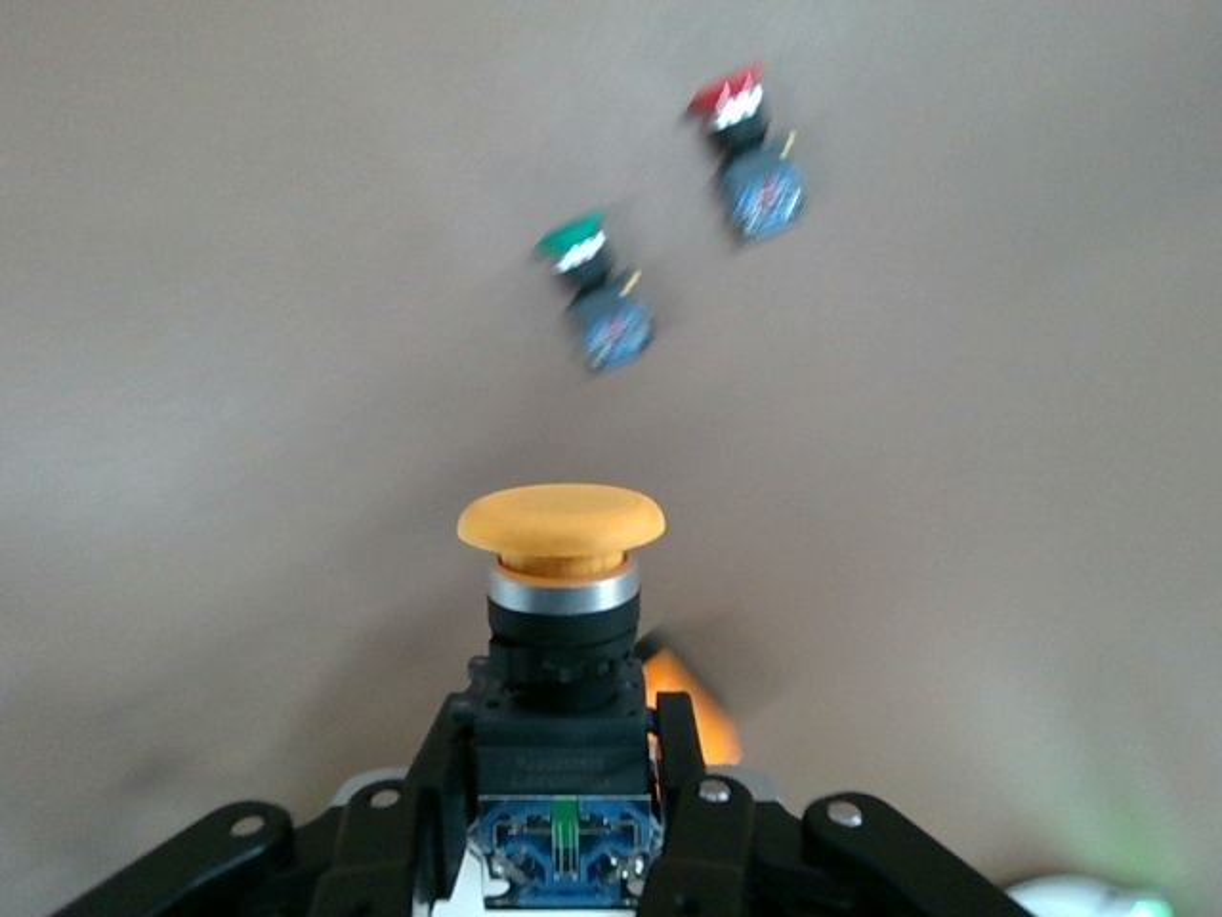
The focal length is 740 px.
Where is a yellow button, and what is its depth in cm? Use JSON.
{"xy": [548, 530], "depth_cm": 14.4}
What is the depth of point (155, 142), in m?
0.398
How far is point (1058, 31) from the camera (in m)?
0.385
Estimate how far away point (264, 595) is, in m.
0.487
